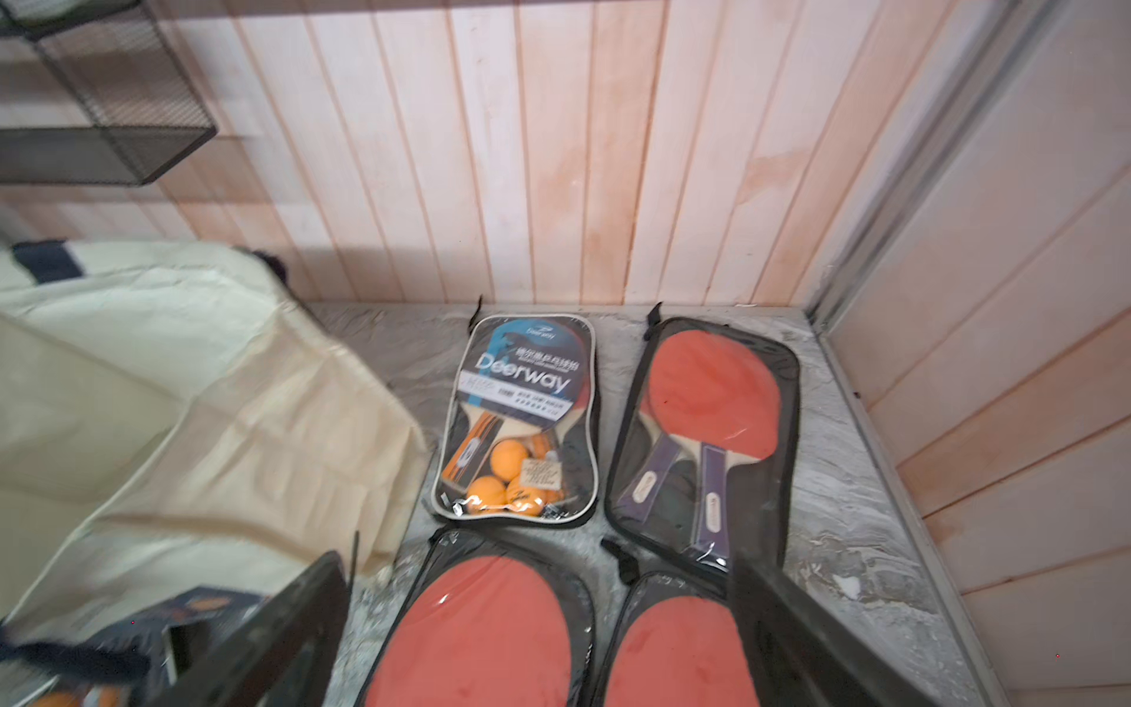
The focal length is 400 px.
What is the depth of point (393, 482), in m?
0.37
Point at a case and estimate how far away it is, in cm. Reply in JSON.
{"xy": [520, 450], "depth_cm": 42.0}
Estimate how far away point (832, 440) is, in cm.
44.3
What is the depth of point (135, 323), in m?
0.33
